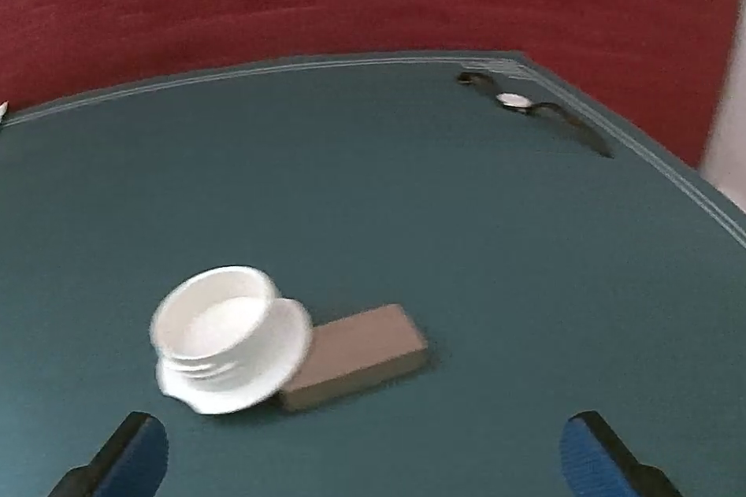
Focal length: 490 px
1. A person stands in front of the camera, facing it. Which of their hands, left or right, is nearer to the white threaded cap seen at (228, 340)?
right
2. Sliding a ruler held flat across the picture from its bottom edge upward, which of the white threaded cap seen at (228, 340) or the wristwatch does the ruler reach first?
the white threaded cap
3. Would a hand coming straight in from the left edge of the frame pass the white threaded cap seen at (228, 340)'s horizontal position before reaching the flat brown block seen at (358, 368)'s?
yes
4. If the camera pans left, does the wristwatch leave the frame earlier or later than whatever is at the centre right now?
earlier
5. Camera's view: is leftward or rightward the way to push the wristwatch so it ends up touching the flat brown block seen at (358, 368)?
leftward
6. Working up from the photo's lower edge, would the flat brown block seen at (358, 368) be met sooner than the wristwatch?
yes
